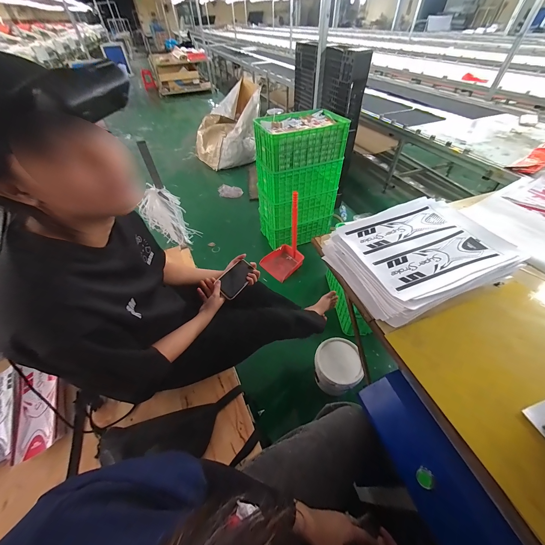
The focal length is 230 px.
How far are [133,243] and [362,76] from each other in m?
2.19

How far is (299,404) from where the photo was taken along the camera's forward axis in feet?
6.01

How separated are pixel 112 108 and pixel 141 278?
35.6 cm

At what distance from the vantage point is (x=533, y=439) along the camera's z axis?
0.36m

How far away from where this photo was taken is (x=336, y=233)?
1.935 feet

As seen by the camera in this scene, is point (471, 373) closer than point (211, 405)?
Yes

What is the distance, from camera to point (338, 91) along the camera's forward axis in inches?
79.71

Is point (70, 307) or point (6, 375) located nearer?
point (70, 307)

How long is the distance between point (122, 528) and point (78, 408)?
2.264 feet

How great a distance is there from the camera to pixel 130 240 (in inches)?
21.40

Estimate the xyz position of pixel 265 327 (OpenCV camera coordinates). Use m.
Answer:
(-0.023, 0.183, 0.782)

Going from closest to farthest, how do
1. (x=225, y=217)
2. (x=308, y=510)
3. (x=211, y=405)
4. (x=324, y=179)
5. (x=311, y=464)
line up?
(x=308, y=510), (x=311, y=464), (x=211, y=405), (x=324, y=179), (x=225, y=217)

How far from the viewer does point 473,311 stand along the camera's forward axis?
0.52 metres

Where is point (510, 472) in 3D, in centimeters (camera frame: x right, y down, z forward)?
(35.0, 29.4, 34.5)

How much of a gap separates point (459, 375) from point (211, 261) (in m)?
1.88

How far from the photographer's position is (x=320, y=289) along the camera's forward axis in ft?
6.21

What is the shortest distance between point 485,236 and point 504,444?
0.44m

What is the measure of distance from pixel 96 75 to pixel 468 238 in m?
0.74

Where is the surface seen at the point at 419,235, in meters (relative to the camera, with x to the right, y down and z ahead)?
(0.363, -0.092, 0.578)

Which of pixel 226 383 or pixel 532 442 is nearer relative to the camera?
pixel 532 442

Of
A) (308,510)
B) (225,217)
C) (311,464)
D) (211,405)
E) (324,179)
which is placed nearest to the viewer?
(308,510)

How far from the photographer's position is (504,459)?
35.7 cm

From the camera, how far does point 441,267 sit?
0.51 metres
